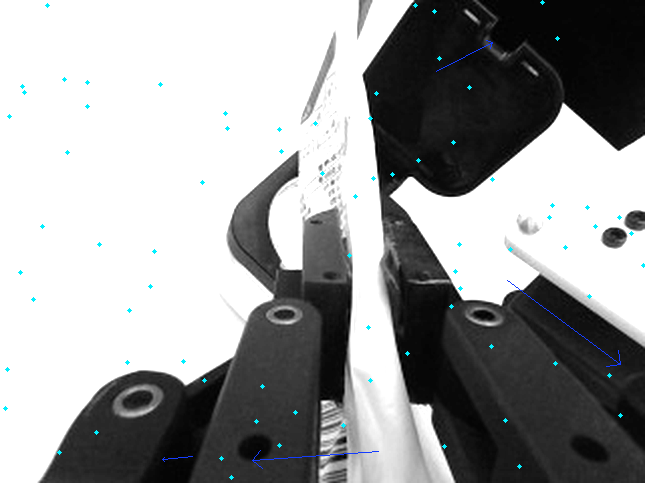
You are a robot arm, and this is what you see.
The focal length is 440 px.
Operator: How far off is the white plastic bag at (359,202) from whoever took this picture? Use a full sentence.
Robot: From the viewpoint of this photo, the white plastic bag at (359,202) is 10.2 cm away.
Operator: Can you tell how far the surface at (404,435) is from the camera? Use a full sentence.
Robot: Along the camera's viewing axis, the surface at (404,435) is 7.9 cm out.
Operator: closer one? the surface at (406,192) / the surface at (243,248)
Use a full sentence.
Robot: For the surface at (406,192) versus the surface at (243,248), closer to the camera is the surface at (243,248).
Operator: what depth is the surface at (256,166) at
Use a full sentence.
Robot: The surface at (256,166) has a depth from the camera of 29.3 cm.
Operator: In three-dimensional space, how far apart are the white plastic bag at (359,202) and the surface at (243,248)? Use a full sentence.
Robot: distance from the white plastic bag at (359,202) to the surface at (243,248) is roughly 9.0 cm
